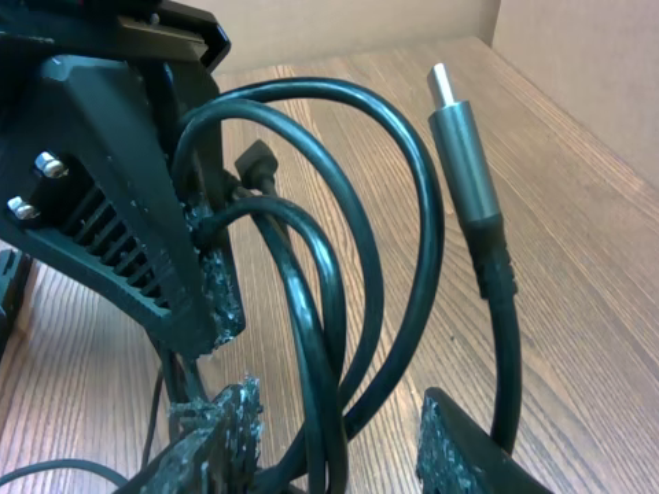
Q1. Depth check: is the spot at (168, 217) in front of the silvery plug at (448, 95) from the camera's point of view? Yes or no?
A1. No.

